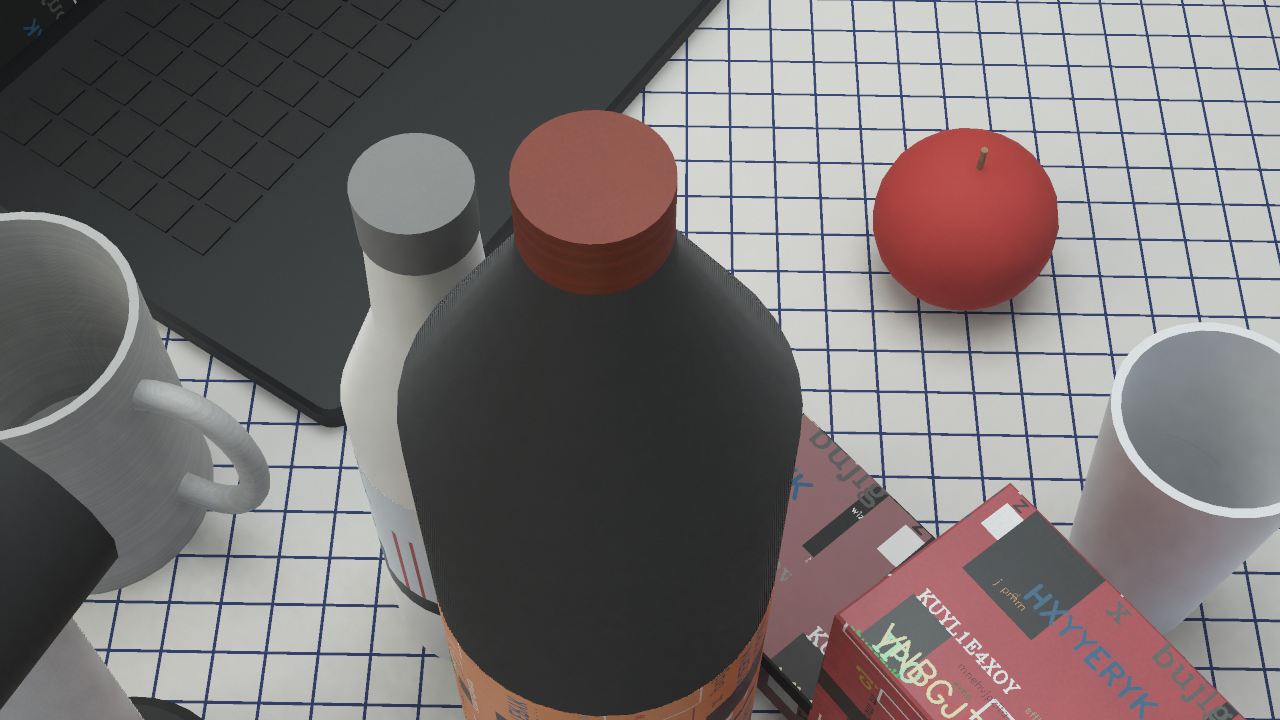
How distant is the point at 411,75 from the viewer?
707 mm

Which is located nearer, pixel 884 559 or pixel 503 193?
pixel 884 559

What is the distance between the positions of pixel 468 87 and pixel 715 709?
1.125 ft

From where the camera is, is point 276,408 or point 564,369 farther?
point 276,408

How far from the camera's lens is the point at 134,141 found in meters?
0.687

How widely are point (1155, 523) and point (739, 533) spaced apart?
8.08 inches

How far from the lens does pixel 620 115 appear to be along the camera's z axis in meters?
0.312

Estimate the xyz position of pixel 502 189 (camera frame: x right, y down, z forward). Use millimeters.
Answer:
(-54, -67, 676)

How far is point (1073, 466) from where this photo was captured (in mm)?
627

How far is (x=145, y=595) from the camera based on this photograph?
1.962ft

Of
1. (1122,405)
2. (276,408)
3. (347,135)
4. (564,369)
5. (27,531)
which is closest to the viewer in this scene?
(564,369)

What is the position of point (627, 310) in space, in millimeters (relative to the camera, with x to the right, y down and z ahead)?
(-2, -9, 316)

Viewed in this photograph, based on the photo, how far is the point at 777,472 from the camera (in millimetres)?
359

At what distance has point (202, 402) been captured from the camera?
530 mm

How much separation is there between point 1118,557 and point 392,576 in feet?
0.763

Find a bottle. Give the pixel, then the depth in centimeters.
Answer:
(601, 448), 33.2 centimeters

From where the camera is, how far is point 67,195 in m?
0.674

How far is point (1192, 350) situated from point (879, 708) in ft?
0.583
